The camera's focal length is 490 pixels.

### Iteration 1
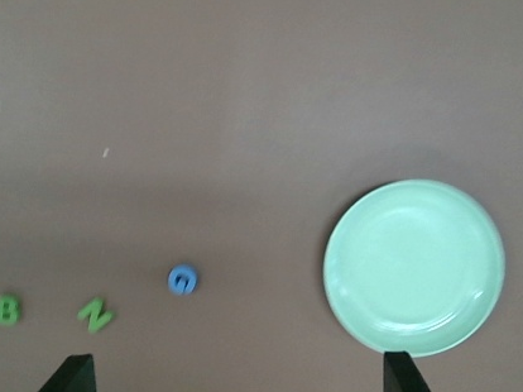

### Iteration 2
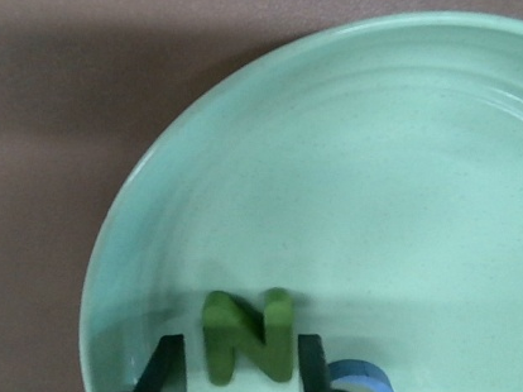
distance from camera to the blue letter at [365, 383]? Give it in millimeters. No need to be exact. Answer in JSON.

{"estimate_mm": 168}


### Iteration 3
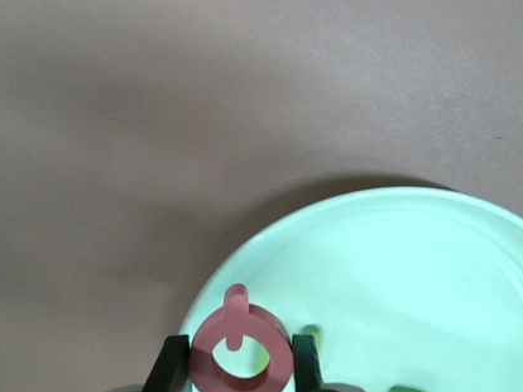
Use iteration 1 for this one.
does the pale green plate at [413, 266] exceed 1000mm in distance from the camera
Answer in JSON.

{"estimate": false}

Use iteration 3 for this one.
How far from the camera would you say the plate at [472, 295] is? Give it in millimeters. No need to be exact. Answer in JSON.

{"estimate_mm": 232}

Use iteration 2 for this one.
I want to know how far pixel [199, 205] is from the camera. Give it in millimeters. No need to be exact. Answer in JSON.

{"estimate_mm": 153}

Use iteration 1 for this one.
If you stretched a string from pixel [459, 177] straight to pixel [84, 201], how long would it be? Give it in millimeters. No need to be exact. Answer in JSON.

{"estimate_mm": 431}

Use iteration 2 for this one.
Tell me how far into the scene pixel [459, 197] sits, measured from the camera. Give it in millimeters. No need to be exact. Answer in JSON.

{"estimate_mm": 156}

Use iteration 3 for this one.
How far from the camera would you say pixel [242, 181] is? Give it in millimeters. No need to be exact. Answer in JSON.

{"estimate_mm": 226}

